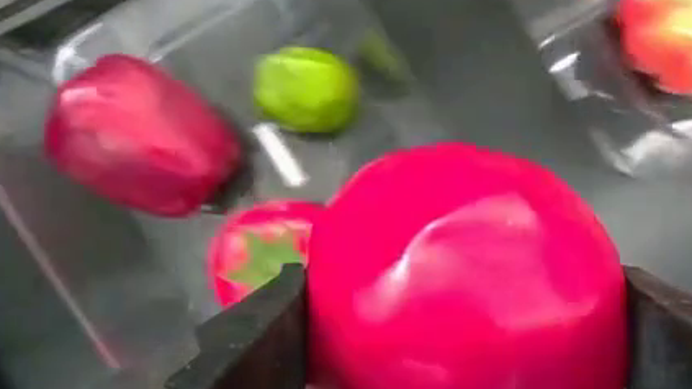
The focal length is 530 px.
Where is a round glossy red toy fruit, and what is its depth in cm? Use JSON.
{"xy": [463, 311], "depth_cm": 8.2}
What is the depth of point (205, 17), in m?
0.30
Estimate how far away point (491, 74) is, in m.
0.31
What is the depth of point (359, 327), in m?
0.09
